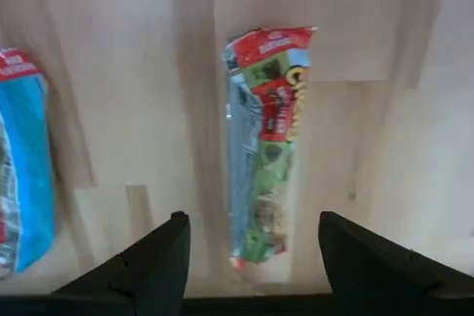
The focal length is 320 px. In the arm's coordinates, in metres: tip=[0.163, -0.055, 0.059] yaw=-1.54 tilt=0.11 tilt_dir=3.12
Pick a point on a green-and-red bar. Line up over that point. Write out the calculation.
Green-and-red bar: pixel (262, 147)
Going straight down, the gripper lands at: (255, 170)
Error right in the picture ≈ 0.002 m
Error up in the picture ≈ 0.011 m
Picture right, in the arm's axes = (cos(yaw), sin(yaw)) = (cos(-1.54), sin(-1.54)) = (0.031, -1.000)
Picture up, in the arm's axes = (-sin(yaw), cos(yaw)) = (1.000, 0.031)
Move = error right · picture right + error up · picture up = 0.002 · (0.031, -1.000) + 0.011 · (1.000, 0.031) = (0.011, -0.002) m
Target = tip + move = (0.163, -0.055) + (0.011, -0.002) = (0.174, -0.057) m
Length of the move = √(0.011² + (-0.002)²) = 0.011 m
Lined up before moving (within 0.02 m)? 0.011 < 0.02, so yes
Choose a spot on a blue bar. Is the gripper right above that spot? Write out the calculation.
Blue bar: pixel (13, 156)
Going straight down, the gripper lands at: (255, 170)
Error right in the picture ≈ -0.109 m
Error up in the picture ≈ 0.008 m
Picture right, in the arm's axes = (cos(yaw), sin(yaw)) = (cos(-1.54), sin(-1.54)) = (0.031, -1.000)
Picture up, in the arm's axes = (-sin(yaw), cos(yaw)) = (1.000, 0.031)
Move = error right · picture right + error up · picture up = -0.109 · (0.031, -1.000) + 0.008 · (1.000, 0.031) = (0.005, 0.109) m
Target = tip + move = (0.163, -0.055) + (0.005, 0.109) = (0.168, 0.054) m
Length of the move = √(0.005² + 0.109²) = 0.109 m
Lined up (within 0.02 m)? 0.109 ≥ 0.02, so no
